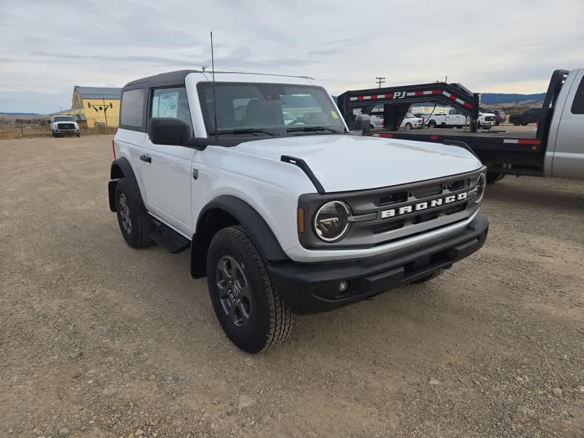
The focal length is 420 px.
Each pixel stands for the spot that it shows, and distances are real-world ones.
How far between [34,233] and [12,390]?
12.8 feet

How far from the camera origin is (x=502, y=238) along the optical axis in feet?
17.6

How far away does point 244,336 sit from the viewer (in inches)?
112

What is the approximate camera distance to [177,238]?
3863 millimetres

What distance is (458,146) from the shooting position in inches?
140

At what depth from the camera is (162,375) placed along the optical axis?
2.74 m

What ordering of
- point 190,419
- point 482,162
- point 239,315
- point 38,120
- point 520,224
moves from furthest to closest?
1. point 38,120
2. point 482,162
3. point 520,224
4. point 239,315
5. point 190,419

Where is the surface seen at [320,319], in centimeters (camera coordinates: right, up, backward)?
(23, -81, -341)

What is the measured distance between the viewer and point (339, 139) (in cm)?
347

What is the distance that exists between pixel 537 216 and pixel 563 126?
4.67 ft

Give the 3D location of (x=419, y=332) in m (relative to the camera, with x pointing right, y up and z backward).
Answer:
(0.97, -0.86, -3.20)

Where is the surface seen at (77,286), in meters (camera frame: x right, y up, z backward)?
(-2.09, -0.66, -4.13)

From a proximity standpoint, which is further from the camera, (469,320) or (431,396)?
(469,320)

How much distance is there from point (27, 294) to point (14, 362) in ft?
4.07

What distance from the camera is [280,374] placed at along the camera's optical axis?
2.74 metres

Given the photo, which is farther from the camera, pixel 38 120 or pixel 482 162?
pixel 38 120

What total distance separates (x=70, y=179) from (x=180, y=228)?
28.2 feet

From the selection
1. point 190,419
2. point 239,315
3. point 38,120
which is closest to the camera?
point 190,419

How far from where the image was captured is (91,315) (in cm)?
355

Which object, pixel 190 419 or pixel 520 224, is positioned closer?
pixel 190 419

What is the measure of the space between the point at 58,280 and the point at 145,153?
1.56 m

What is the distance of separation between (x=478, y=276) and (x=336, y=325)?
1.75 metres

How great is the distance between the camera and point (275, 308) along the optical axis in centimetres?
258
